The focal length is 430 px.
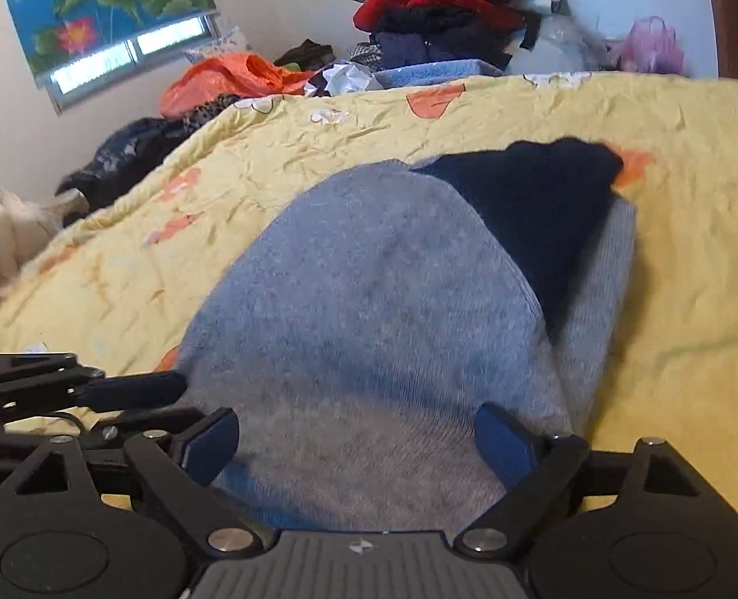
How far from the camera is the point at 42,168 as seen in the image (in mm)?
1588

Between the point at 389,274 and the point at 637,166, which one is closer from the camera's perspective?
the point at 389,274

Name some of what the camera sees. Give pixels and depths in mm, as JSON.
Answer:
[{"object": "grey sweater", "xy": [364, 318], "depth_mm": 186}, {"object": "yellow flowered bedspread", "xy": [713, 155], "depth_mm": 275}]

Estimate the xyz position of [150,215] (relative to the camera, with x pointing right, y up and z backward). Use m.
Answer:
(-0.307, 0.120, -0.545)

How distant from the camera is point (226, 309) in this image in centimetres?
22.3

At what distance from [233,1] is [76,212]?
7.679 ft

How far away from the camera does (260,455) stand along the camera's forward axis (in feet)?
0.504

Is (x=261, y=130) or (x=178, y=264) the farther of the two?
(x=261, y=130)

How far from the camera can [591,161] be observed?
20.7 centimetres

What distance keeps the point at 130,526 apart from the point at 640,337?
0.648 feet

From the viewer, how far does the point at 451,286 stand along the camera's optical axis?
0.185 metres

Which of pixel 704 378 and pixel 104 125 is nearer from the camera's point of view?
pixel 704 378

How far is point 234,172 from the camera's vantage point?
0.572 metres

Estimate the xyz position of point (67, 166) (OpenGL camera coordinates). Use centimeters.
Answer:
(-149.4, 67.9, -169.6)

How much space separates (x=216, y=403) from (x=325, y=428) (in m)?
0.060

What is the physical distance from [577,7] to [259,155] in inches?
80.04

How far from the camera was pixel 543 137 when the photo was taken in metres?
0.386

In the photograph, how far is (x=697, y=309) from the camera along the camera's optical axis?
165 millimetres
